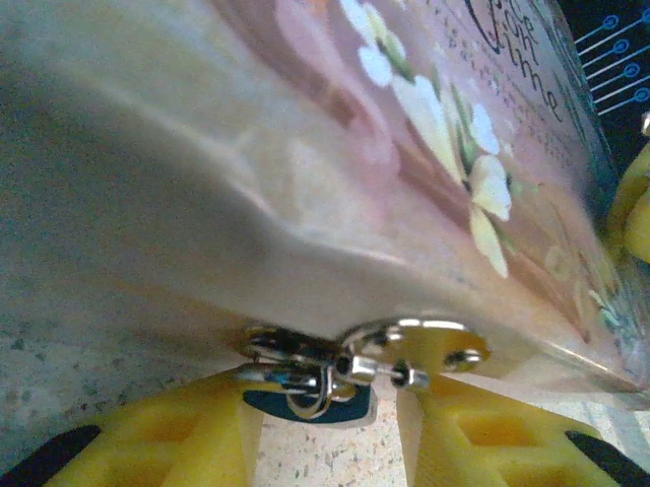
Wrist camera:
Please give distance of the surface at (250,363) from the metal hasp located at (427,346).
1.5 inches
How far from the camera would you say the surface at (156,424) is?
2.7 inches
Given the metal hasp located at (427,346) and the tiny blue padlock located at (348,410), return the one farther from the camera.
The tiny blue padlock
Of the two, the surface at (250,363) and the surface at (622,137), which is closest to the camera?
The surface at (250,363)
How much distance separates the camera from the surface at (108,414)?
2.6 inches
